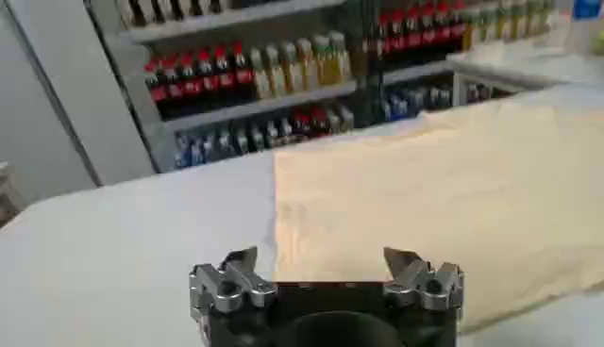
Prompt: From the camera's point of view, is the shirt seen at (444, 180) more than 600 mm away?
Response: No.

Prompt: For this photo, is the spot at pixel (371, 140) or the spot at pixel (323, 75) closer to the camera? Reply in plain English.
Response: That's the spot at pixel (371, 140).

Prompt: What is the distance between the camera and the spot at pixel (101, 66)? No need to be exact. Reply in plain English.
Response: About 1746 mm from the camera.

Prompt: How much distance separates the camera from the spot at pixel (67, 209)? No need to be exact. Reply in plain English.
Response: Around 568 mm.

